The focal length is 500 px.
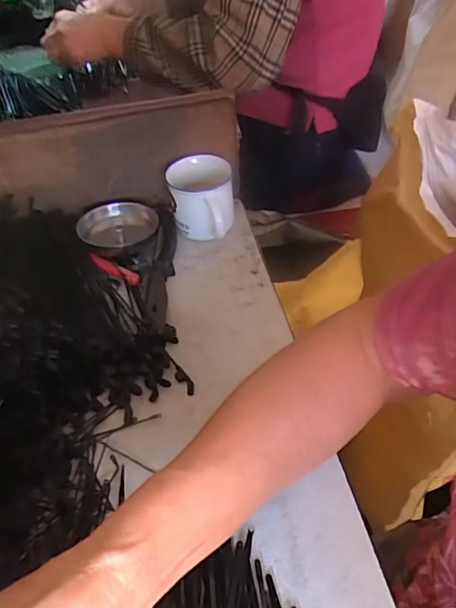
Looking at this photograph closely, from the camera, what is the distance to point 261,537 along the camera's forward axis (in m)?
0.302

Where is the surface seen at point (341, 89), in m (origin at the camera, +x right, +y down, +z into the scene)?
(0.190, -0.359, 0.834)

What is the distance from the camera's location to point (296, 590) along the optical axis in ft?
0.929

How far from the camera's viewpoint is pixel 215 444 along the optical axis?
258 mm

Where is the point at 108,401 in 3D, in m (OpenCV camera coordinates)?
(-0.091, 0.074, 0.379)

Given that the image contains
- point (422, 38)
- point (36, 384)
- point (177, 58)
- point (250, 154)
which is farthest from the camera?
point (422, 38)

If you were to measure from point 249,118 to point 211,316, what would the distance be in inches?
18.36

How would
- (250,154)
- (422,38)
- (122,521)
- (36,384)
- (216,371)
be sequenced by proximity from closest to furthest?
(122,521) → (36,384) → (216,371) → (250,154) → (422,38)

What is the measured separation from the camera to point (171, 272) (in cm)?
46.9

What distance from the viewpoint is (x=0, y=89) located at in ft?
2.553

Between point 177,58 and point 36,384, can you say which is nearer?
point 36,384

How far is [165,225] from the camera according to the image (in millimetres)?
516

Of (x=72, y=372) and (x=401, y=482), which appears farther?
(x=401, y=482)

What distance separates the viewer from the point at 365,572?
0.288 metres

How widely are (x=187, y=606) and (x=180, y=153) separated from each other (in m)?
0.397

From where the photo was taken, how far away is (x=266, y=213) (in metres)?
0.780

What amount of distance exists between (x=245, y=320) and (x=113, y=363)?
0.391 ft

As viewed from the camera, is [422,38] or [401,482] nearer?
[401,482]

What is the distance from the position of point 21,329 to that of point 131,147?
22.6cm

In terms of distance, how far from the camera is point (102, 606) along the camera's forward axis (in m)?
0.197

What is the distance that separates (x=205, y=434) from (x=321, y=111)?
0.706 metres

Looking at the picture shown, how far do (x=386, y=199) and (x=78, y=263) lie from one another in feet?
1.575

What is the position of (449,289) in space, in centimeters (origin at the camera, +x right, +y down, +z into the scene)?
(11.6, -0.8, 26.4)
